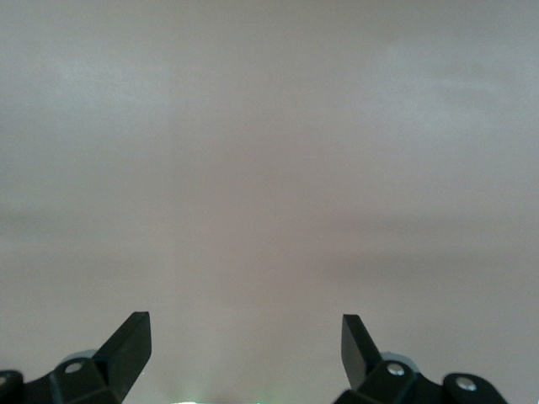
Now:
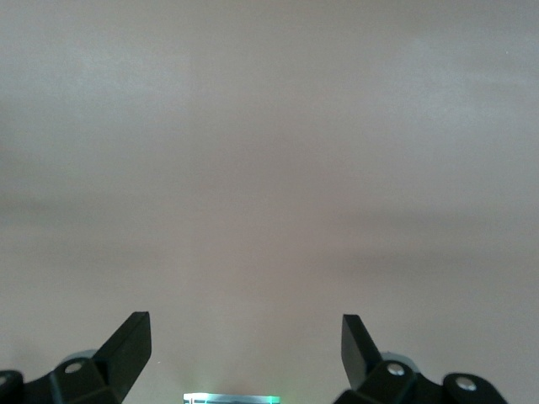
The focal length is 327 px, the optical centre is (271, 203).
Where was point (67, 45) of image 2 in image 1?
[45, 55]
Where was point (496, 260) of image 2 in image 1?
[474, 260]
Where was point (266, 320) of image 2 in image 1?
[251, 326]
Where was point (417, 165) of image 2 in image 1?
[395, 169]
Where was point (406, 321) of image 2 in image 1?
[389, 322]
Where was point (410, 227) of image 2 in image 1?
[390, 230]
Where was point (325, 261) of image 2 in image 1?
[308, 266]
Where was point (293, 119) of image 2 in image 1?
[273, 127]
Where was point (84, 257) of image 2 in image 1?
[66, 269]
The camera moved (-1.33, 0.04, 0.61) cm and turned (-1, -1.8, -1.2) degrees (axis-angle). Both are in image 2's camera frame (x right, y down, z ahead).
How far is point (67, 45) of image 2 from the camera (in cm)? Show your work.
In image 1: (45, 55)
Lens distortion: small
Without the rotation = (45, 55) rotated by (1, 1.8, 1.2) degrees = (61, 47)
Parallax in x = 61 - 67 = -6 px, too small to triangulate
Estimated depth ≈ 52.0 cm
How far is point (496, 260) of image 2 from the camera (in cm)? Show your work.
In image 1: (474, 260)
Lens distortion: small
Without the rotation = (474, 260) rotated by (1, 1.8, 1.2) degrees = (487, 260)
Parallax in x = 487 - 496 = -9 px, too small to triangulate
Estimated depth ≈ 60.2 cm
